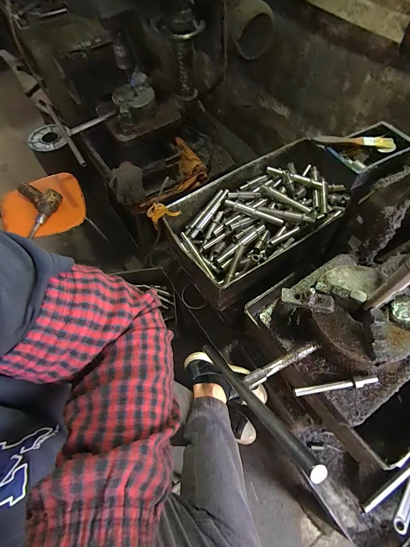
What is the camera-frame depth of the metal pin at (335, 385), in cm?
53.4
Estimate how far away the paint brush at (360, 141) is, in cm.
57.1
